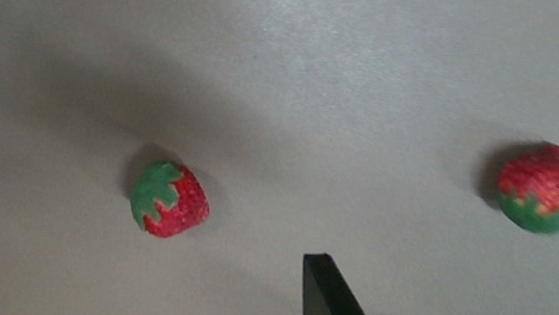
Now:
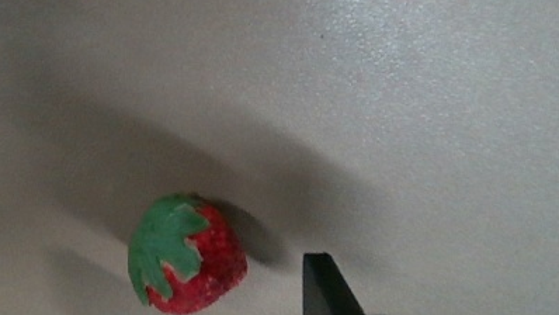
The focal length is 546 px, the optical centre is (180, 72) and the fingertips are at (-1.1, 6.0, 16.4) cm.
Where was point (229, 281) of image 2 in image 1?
[197, 214]
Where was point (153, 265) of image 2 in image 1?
[148, 202]
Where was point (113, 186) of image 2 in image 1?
[117, 152]
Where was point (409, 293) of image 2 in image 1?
[319, 228]
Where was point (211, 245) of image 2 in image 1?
[185, 189]
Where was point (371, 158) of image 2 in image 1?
[289, 136]
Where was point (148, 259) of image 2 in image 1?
[144, 199]
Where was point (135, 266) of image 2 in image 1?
[136, 204]
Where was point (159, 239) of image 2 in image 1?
[151, 186]
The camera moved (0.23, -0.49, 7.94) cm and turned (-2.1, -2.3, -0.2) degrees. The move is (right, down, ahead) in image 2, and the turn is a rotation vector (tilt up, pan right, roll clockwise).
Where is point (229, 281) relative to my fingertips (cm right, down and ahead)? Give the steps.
Same point in image 1: (197, 214)
Lens distortion: small
Corrected for the turn = (197, 214) rotated by (2.1, 2.3, 0.2) degrees = (218, 193)
Disparity in y = 193 - 281 = -88 px
Pixels from centre = 193 - 72 = 121 px
Depth = (focal length · move down - pixels from centre · move ahead) / disparity = (546 · (-0.49) - 121 · 7.94) / (-88) = (-267.54 - 960.74) / (-88) = -1228.28 / (-88) = 14.0 cm
Right of the camera = (x - centre x) · depth / focal length = (229 - 180) · 14.0 / 546 = 1.3 cm
Down from the camera = (y - centre y) · depth / focal length = (281 - 72) · 14.0 / 546 = 5.4 cm
Offset = (right, down, depth) - fingertips = (1.3, 5.4, 14.0) - (-1.1, 6.0, 16.4) = (2.4, -0.6, -2.4) cm
Between the fingers? maybe
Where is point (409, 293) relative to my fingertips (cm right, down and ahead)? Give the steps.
Same point in image 1: (319, 228)
Lens distortion: small
Corrected for the turn = (319, 228) rotated by (2.1, 2.3, 0.2) degrees = (341, 209)
Disparity in y = 209 - 293 = -84 px
Pixels from centre = 209 - 72 = 137 px
Depth = (focal length · move down - pixels from centre · move ahead) / disparity = (546 · (-0.49) - 137 · 7.94) / (-84) = (-267.54 - 1087.78) / (-84) = -1355.32 / (-84) = 16.1 cm
Right of the camera = (x - centre x) · depth / focal length = (409 - 180) · 16.1 / 546 = 6.8 cm
Down from the camera = (y - centre y) · depth / focal length = (293 - 72) · 16.1 / 546 = 6.5 cm
Offset = (right, down, depth) - fingertips = (6.8, 6.5, 16.1) - (-1.1, 6.0, 16.4) = (7.9, 0.5, -0.3) cm
Between the fingers? no
